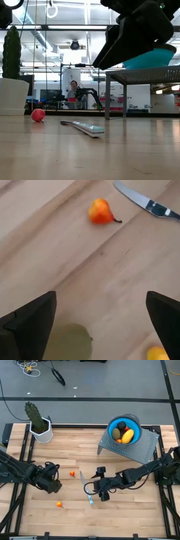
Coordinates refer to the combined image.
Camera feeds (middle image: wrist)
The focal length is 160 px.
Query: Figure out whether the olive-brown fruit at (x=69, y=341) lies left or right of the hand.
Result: left
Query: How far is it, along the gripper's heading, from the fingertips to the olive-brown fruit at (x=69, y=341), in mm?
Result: 73 mm
